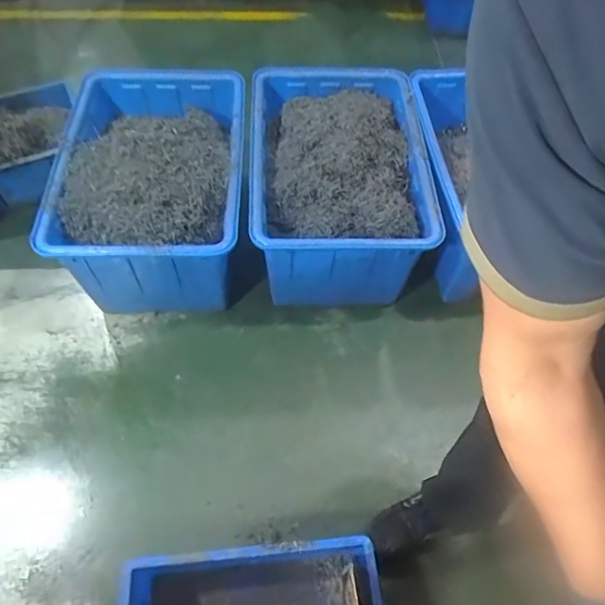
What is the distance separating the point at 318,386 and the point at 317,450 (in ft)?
0.58

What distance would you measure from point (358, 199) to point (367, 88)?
0.45 meters

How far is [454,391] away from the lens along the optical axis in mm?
1310

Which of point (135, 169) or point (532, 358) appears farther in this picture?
point (135, 169)

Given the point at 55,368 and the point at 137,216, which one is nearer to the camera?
the point at 137,216

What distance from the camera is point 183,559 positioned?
3.090 feet

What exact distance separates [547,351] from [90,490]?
3.697 ft

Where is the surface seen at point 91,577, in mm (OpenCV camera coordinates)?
(-455, 592, 1068)

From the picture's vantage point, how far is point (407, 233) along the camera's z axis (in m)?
1.17

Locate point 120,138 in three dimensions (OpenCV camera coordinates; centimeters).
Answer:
(-45.6, -41.2, 124.6)

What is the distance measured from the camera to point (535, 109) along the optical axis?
21.0cm

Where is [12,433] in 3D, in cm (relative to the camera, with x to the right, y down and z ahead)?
(-70.8, 32.0, 121.3)

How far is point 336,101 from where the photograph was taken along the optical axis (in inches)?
54.63

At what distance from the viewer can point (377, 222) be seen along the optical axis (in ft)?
3.83

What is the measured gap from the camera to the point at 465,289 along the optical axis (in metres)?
1.32

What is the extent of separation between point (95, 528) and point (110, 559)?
0.264 ft

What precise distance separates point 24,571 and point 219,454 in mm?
474

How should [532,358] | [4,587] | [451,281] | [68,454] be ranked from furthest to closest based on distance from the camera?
[451,281] → [68,454] → [4,587] → [532,358]

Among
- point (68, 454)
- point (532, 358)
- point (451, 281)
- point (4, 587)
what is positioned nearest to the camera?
point (532, 358)

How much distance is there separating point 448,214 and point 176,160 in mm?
693

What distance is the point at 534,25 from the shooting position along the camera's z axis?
0.641 feet

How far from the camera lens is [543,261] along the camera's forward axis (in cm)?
27.6

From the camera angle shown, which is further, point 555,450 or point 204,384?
point 204,384
